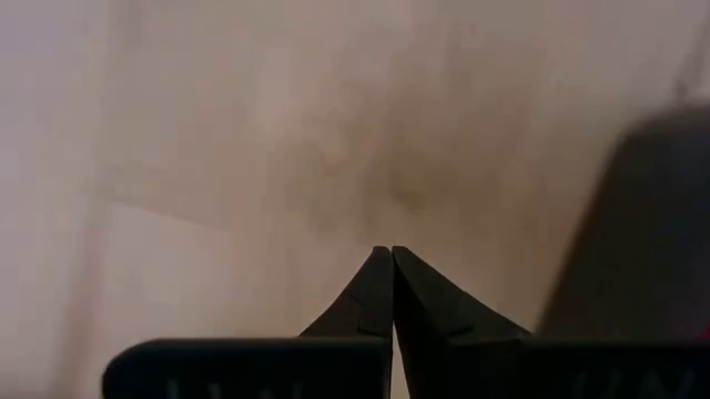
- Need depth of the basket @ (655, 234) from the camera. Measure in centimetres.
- roughly 14.6 centimetres
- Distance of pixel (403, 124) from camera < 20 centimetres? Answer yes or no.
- yes
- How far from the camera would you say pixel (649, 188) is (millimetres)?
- roughly 142 millimetres
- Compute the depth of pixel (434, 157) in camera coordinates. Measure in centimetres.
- roughly 14.1 centimetres
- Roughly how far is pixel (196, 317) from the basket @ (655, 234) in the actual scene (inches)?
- roughly 7.7 inches
